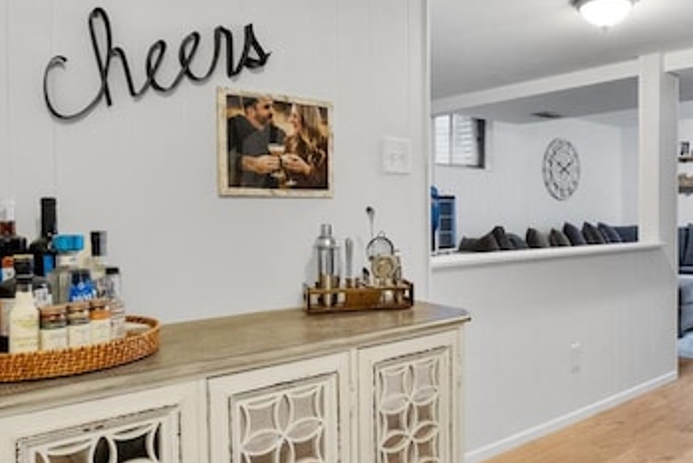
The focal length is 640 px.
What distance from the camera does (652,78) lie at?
12.7 feet

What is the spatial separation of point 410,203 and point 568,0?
1412 mm

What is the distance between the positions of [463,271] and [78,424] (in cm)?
175

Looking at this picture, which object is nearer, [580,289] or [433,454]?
[433,454]

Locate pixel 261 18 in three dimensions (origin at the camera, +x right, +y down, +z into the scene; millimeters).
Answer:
(-254, -656, 2013)

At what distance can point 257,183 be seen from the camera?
200 centimetres

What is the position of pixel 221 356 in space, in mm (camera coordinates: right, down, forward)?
(-271, 278, 1475)

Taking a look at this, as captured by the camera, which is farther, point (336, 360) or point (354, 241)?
point (354, 241)

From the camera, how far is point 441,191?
6442 millimetres

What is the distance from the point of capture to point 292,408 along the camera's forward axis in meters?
1.58

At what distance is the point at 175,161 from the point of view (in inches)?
73.4

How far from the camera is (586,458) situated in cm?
280

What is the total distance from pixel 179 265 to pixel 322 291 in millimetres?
422

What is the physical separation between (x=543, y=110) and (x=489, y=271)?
3.48 metres

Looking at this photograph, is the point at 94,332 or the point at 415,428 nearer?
the point at 94,332

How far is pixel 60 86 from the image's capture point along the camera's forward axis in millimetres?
1700

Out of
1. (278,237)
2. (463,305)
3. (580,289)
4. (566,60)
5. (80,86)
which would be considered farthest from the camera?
(566,60)

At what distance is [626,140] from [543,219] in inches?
79.8

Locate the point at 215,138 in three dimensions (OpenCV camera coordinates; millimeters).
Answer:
(-373, -274, 1931)

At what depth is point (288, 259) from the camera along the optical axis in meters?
2.08

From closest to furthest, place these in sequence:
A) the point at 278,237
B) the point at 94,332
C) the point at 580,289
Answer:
the point at 94,332 < the point at 278,237 < the point at 580,289

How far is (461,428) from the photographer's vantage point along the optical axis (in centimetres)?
191

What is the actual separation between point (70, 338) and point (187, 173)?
2.11 ft
